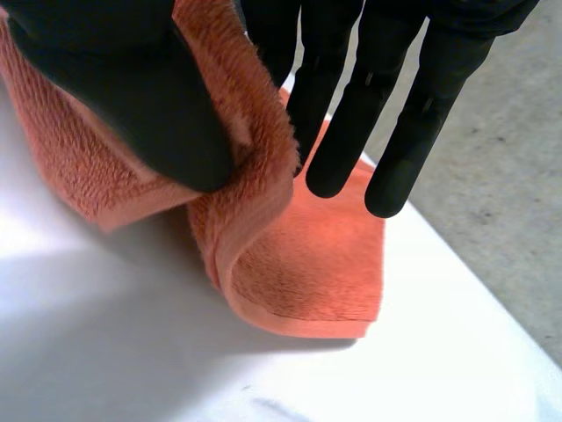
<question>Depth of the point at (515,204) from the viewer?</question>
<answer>20.6 inches.</answer>
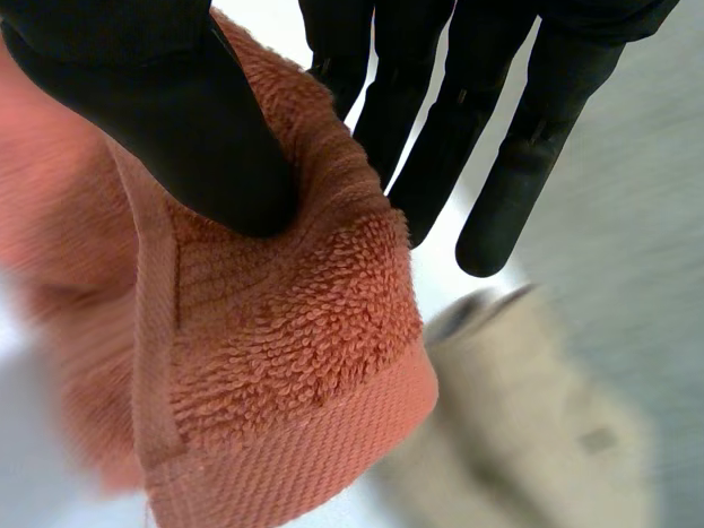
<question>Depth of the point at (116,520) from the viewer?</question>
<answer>7.9 inches.</answer>
